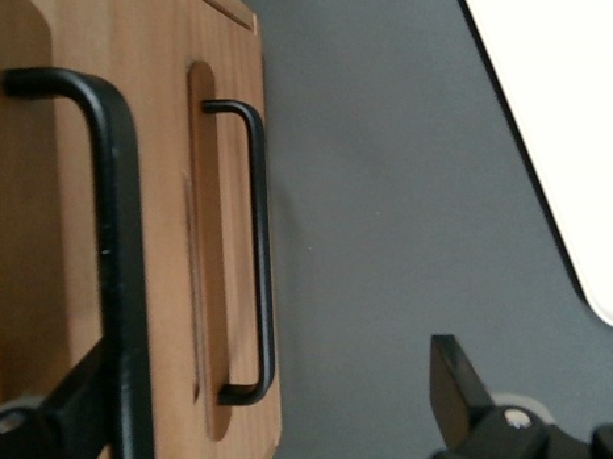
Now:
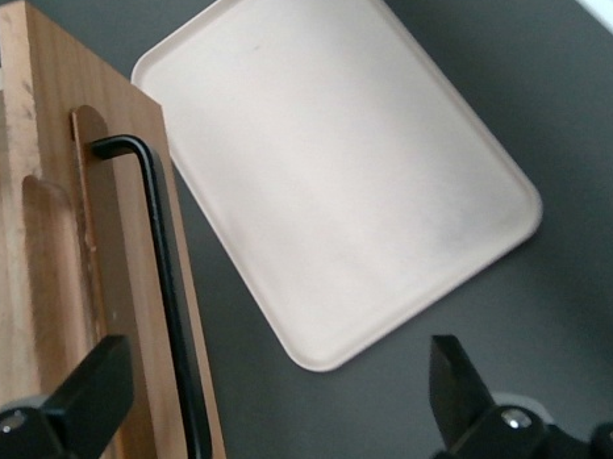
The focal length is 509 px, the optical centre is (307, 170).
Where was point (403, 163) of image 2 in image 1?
out of view
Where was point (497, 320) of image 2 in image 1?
out of view
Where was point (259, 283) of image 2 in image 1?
[563, 202]
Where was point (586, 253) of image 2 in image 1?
out of view
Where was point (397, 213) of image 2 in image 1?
out of view
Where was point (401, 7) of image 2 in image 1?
out of view
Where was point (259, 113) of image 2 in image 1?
out of view
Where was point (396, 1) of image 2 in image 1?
out of view
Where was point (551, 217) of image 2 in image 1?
out of view
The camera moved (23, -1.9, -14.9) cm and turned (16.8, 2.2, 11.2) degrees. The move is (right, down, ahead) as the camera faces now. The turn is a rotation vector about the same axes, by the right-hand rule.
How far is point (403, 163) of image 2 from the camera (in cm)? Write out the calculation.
Match in image 1: out of view, so can't triangulate
Depth ≈ 49.9 cm
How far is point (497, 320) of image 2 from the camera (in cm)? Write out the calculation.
Match in image 1: out of view, so can't triangulate
Depth ≈ 45.5 cm
